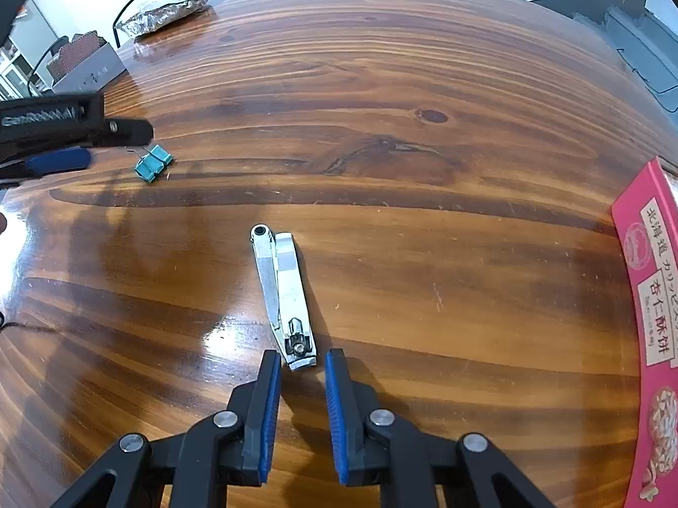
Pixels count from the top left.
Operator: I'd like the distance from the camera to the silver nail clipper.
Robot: 149mm
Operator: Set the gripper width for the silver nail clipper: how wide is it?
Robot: 19mm
